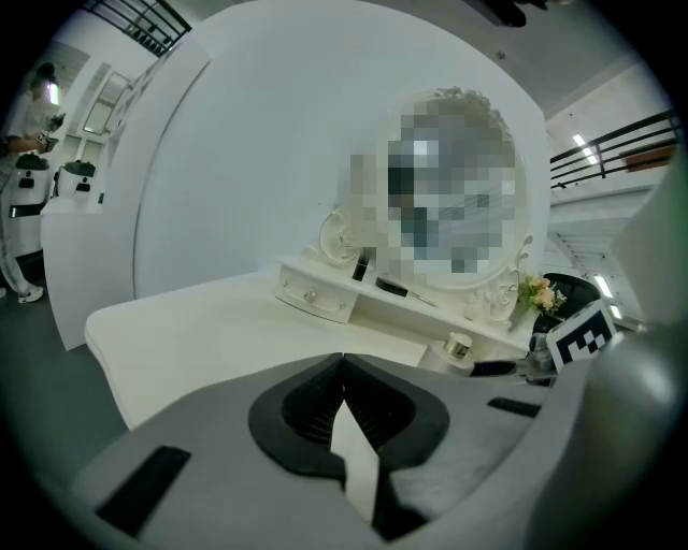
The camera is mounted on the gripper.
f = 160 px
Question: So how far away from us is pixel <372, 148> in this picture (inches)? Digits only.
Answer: 14.6

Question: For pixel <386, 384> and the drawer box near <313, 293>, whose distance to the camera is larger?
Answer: drawer box near <313, 293>

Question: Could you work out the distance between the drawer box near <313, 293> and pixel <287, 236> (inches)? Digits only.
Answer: 9.1

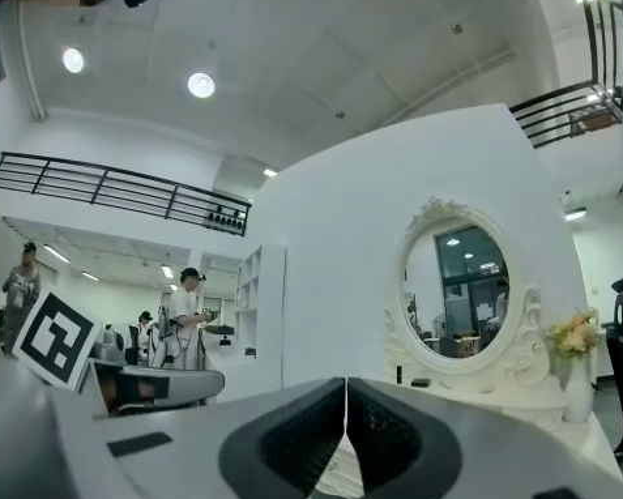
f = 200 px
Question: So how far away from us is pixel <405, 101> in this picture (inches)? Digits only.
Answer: 156.8

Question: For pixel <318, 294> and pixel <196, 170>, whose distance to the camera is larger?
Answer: pixel <196, 170>

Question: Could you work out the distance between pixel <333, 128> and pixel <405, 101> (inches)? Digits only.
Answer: 75.6

